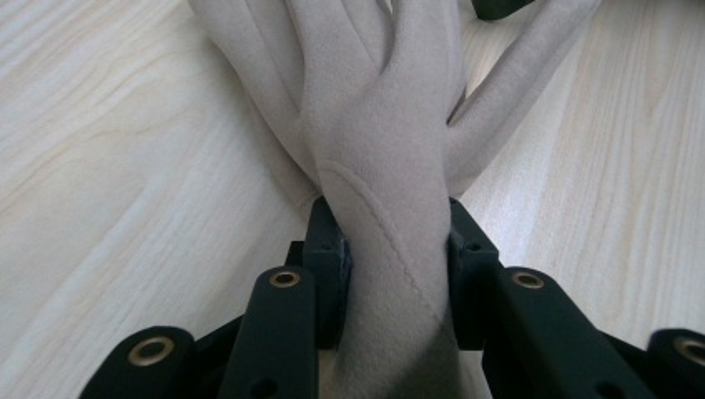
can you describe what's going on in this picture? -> a black gripper is pinching a soft beige glove between its two jaws, with the glove's fingers pointing away from the camera. underneath is a pale surface with a wood grain pattern, and a bit of something dark pokes in at the top edge.
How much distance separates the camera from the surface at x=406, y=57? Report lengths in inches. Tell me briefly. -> Depth: 3.7 inches.
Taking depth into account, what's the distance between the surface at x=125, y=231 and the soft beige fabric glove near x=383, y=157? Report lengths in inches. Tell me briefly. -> roughly 3.3 inches
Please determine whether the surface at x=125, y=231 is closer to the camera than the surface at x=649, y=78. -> yes
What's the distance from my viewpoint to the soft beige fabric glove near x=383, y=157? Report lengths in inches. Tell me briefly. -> About 3.3 inches from the camera.
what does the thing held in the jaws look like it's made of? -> soft, suede-like fabric
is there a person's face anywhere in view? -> no, there's no face in view.
